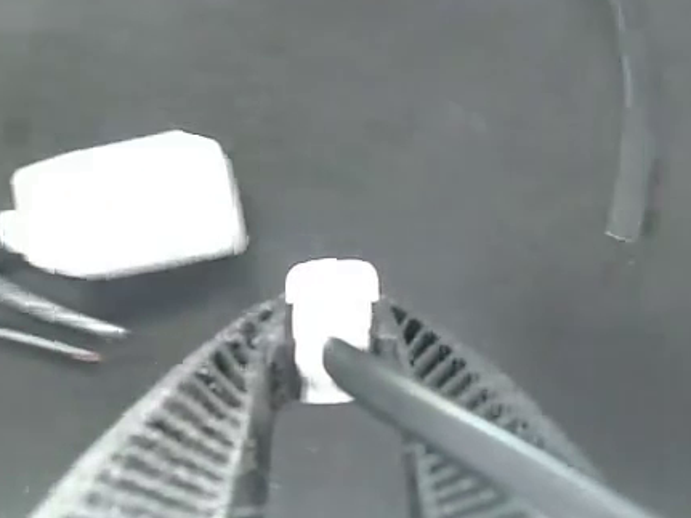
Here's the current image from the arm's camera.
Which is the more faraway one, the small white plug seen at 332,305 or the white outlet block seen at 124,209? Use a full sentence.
Of the small white plug seen at 332,305 and the white outlet block seen at 124,209, the camera is farther from the white outlet block.

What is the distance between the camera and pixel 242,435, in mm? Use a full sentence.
Pixel 242,435 is at a depth of 98 mm.

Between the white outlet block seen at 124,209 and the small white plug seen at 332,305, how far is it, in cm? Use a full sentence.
Measured in 3D, the distance from the small white plug seen at 332,305 to the white outlet block seen at 124,209 is 8.6 cm.

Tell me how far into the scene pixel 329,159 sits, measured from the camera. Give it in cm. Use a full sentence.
In this image, the depth of pixel 329,159 is roughly 21.3 cm.

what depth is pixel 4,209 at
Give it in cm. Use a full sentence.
Seen from the camera, pixel 4,209 lies at a depth of 21.3 cm.

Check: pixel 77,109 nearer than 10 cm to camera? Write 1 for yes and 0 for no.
0

